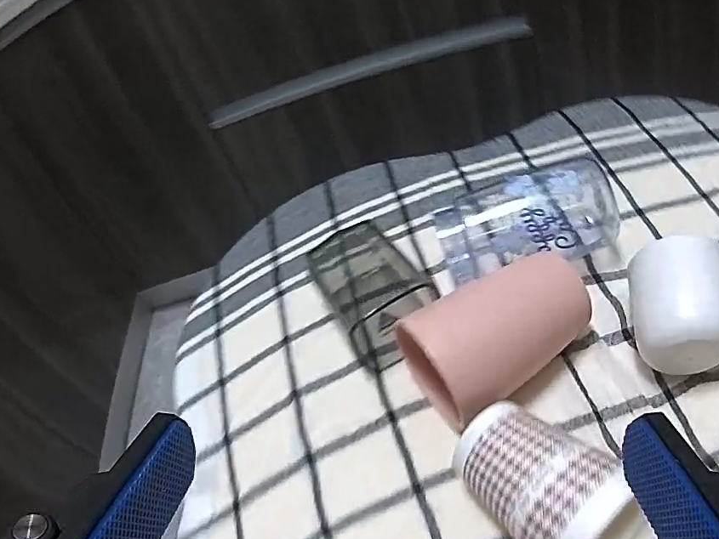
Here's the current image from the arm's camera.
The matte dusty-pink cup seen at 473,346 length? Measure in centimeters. 12.0
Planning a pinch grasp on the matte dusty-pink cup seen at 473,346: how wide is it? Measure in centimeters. 6.5
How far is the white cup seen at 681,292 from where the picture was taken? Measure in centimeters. 26.2
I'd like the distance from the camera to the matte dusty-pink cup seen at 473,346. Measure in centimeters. 27.4
